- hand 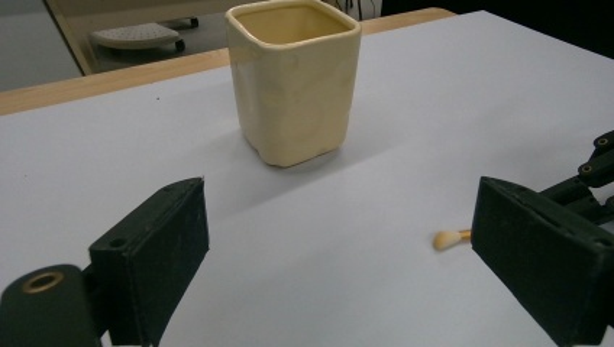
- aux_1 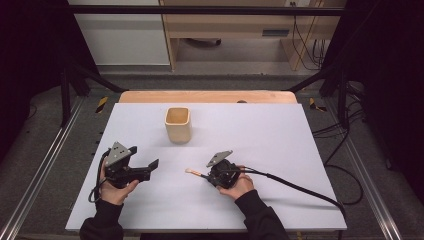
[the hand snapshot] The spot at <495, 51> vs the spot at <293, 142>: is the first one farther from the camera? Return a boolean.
True
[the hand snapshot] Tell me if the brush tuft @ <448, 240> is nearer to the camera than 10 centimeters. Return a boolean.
False
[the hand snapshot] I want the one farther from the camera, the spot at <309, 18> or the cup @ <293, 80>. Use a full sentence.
Of the spot at <309, 18> and the cup @ <293, 80>, the more distant from the viewpoint is the spot at <309, 18>.
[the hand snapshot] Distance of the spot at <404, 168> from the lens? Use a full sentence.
In camera coordinates, the spot at <404, 168> has a depth of 27.7 centimeters.
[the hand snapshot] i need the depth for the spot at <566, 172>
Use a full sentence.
The distance between the lens and the spot at <566, 172> is 27.9 centimeters.
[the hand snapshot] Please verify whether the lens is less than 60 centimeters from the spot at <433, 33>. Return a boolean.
True
